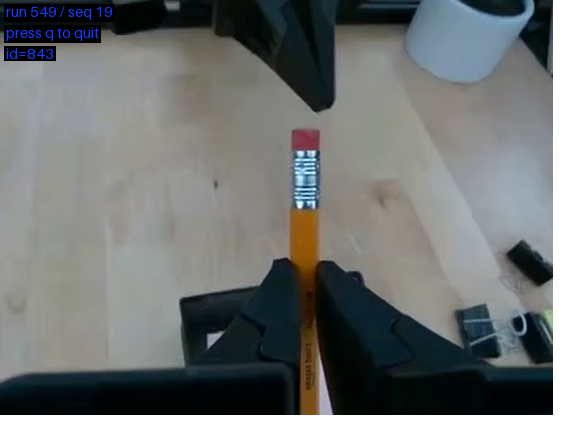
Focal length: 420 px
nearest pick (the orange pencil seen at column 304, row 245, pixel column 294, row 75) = the orange pencil seen at column 304, row 245
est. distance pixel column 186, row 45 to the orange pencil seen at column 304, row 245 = 35.0 cm
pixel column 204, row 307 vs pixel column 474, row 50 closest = pixel column 204, row 307
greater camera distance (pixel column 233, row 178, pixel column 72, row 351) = pixel column 233, row 178
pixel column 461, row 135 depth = 39.0 cm
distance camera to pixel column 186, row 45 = 39.4 cm
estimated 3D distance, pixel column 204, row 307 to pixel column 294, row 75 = 12.4 cm
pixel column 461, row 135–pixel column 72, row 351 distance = 35.6 cm
